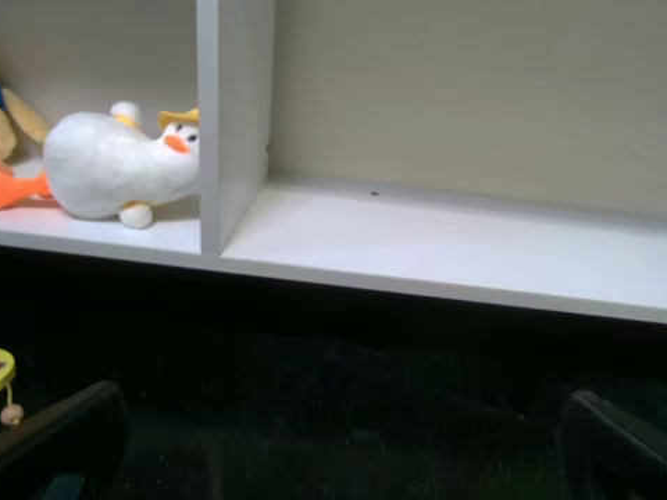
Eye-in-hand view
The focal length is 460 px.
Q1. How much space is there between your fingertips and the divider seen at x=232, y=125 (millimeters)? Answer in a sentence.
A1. The Euclidean distance from the gripper fingertips to the divider seen at x=232, y=125 is 249 mm.

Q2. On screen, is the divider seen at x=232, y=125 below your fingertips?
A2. No.

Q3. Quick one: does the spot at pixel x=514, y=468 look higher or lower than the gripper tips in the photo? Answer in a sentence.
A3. The spot at pixel x=514, y=468 is lower in the photo.

